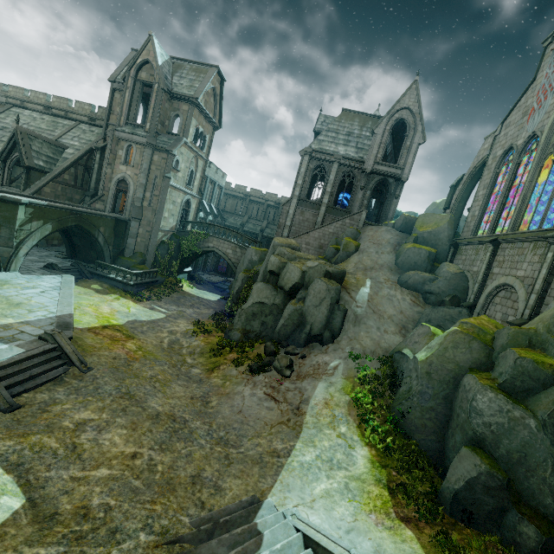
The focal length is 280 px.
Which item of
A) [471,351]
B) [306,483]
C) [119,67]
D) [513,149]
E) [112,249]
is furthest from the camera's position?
[119,67]

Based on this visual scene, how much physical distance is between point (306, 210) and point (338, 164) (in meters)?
6.03

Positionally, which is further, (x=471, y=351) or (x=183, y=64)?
(x=183, y=64)

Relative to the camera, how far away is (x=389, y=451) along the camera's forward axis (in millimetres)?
10695

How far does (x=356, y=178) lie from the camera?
101 feet

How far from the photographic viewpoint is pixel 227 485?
865 cm

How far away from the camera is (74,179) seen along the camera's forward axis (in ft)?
94.1

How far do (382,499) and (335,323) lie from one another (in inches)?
336

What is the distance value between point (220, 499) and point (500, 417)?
8939 millimetres

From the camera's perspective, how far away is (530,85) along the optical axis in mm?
19750

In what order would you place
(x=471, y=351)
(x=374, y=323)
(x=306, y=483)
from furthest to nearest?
1. (x=374, y=323)
2. (x=471, y=351)
3. (x=306, y=483)

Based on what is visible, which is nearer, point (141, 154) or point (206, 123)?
point (141, 154)

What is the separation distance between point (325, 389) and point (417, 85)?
30.8 m

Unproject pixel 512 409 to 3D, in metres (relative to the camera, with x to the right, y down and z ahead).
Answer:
(7.28, 4.10, 8.55)

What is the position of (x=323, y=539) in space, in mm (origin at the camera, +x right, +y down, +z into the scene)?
(1120, 6354, 6699)

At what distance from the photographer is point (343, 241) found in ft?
87.6

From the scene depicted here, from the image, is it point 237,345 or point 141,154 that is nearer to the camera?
point 237,345

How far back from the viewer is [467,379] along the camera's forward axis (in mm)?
10133

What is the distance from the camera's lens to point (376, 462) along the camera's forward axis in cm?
1031

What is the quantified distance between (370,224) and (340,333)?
15.4 m

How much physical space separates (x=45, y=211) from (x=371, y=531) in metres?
24.3

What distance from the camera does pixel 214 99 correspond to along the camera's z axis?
3117 cm

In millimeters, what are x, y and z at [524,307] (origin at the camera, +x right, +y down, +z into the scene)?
(12512, 1556, 14023)
